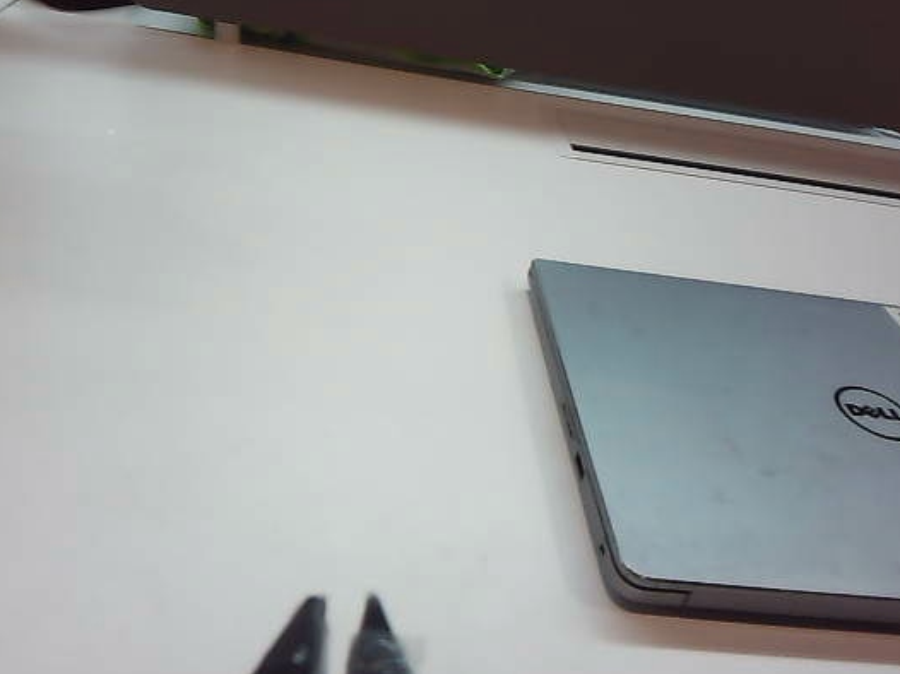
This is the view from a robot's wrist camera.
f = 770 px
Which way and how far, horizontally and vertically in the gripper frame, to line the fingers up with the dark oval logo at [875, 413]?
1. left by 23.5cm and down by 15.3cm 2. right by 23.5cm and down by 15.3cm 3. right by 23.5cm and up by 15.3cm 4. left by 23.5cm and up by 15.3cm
2
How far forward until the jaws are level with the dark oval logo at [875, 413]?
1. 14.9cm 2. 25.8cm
2
